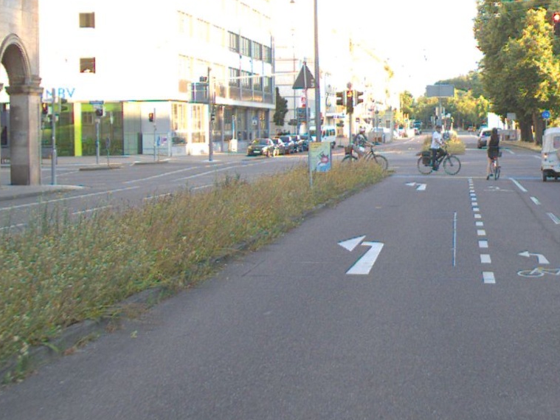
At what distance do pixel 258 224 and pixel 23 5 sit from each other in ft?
94.3

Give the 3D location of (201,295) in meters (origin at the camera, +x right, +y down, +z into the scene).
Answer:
(-0.73, 0.77, 11.69)

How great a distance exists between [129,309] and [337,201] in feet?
53.3

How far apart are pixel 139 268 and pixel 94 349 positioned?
164 centimetres

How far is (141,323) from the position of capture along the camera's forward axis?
1005cm

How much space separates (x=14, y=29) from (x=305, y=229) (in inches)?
1037

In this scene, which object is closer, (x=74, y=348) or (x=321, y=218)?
(x=74, y=348)

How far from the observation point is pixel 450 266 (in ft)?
45.6

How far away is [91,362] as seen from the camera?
8.40 metres

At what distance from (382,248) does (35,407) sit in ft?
28.3

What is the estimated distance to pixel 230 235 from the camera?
15.0 m

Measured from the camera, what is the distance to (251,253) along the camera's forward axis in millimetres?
15360

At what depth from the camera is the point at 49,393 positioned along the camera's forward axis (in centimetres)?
749

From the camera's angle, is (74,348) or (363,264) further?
(363,264)

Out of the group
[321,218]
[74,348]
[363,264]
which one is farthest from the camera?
[321,218]

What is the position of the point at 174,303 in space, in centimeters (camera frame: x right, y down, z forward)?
(-94, 81, 1116)

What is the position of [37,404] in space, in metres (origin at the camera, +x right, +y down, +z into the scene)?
(-1.37, 1.06, 7.19)

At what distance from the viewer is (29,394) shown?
24.5 ft

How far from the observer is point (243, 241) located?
15807 mm

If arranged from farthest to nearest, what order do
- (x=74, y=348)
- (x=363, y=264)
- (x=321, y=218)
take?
(x=321, y=218) > (x=363, y=264) > (x=74, y=348)

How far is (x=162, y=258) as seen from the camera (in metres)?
12.3

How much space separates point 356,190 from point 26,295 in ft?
72.6
